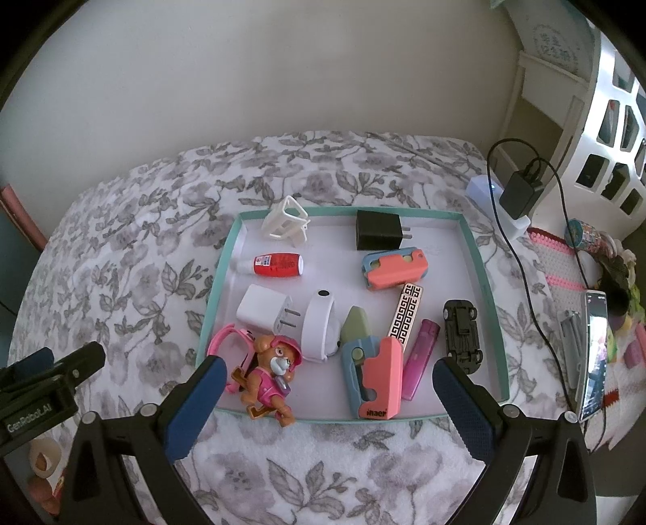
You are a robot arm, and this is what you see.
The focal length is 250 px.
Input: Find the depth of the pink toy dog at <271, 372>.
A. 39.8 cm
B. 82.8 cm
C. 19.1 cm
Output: C.
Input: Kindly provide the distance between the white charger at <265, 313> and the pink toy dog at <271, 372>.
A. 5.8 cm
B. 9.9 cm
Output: A.
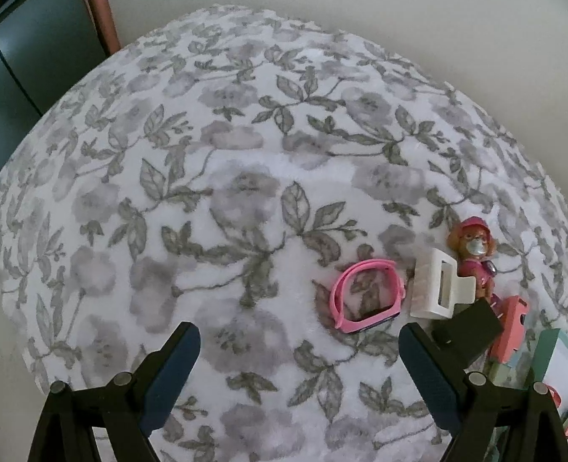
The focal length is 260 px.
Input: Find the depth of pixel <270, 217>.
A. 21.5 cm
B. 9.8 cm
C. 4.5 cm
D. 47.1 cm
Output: A.
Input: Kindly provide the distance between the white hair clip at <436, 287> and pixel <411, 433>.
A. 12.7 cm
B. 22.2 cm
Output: A.
